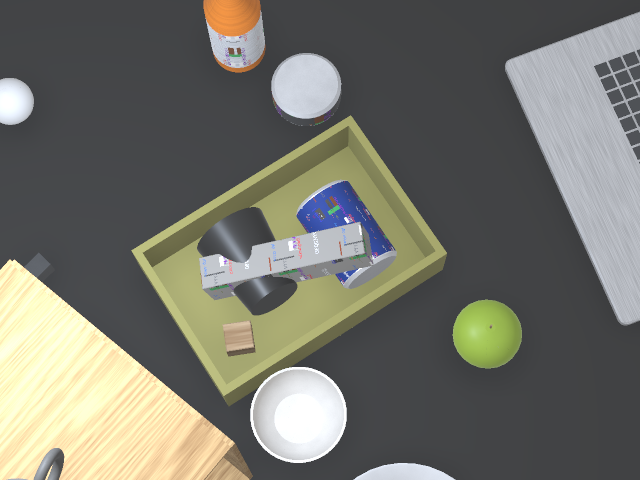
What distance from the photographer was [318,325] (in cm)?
167.7

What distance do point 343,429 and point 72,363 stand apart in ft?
1.21

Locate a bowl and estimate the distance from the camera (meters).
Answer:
(298,414), 1.648 meters

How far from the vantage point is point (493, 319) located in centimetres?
160.6

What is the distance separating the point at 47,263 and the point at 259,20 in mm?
379

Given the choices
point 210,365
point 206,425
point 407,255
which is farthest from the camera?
point 407,255

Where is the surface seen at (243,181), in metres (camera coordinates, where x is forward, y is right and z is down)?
(1.650, -0.089, -0.068)

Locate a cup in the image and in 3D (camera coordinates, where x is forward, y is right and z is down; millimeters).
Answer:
(238, 249), at (1614, -92, 11)

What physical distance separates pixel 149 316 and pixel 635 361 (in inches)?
22.53

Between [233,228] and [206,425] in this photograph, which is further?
[233,228]

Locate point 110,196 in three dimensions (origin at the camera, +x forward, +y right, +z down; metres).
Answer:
(1.726, -0.254, -0.053)

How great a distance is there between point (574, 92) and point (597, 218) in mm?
162

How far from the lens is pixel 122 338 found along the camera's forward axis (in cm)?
167.9

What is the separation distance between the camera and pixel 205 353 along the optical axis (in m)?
1.60

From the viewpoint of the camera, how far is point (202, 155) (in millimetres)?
1738

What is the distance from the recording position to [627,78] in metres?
1.74

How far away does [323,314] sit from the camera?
5.513 ft

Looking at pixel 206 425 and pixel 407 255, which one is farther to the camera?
pixel 407 255

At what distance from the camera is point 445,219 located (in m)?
1.71
